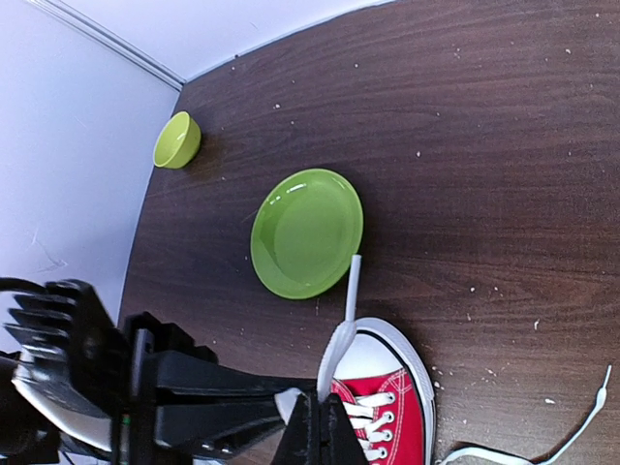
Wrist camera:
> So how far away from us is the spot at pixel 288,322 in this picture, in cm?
36.3 centimetres
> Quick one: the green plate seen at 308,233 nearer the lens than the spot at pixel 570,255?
Nope
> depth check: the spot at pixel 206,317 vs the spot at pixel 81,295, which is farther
The spot at pixel 206,317
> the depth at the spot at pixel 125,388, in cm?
12.5 centimetres
